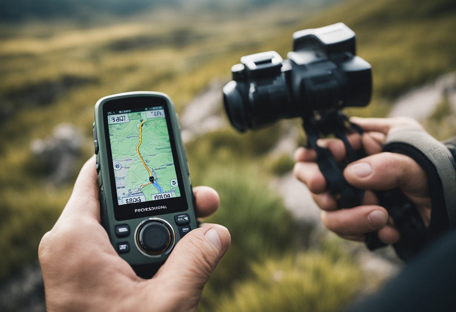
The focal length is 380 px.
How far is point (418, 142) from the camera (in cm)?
36.3
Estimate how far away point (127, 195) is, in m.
0.340
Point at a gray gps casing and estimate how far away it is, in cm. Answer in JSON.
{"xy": [110, 194], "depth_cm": 33.2}
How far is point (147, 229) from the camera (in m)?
0.320
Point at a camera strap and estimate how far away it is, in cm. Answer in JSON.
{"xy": [356, 195], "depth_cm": 39.8}
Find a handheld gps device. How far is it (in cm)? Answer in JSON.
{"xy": [143, 177], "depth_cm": 35.0}
